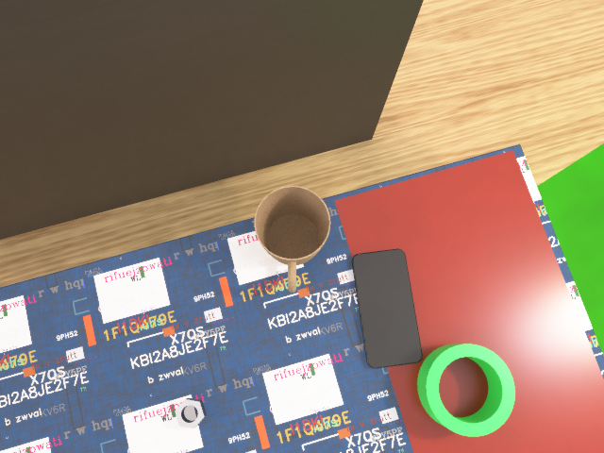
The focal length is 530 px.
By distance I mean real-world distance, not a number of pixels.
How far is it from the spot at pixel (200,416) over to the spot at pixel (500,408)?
~36 centimeters
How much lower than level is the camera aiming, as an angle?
~78 deg
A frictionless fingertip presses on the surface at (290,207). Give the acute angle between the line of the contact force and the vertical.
~84 deg
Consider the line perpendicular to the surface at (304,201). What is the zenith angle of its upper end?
~85 deg
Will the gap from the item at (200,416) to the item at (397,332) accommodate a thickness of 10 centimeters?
yes
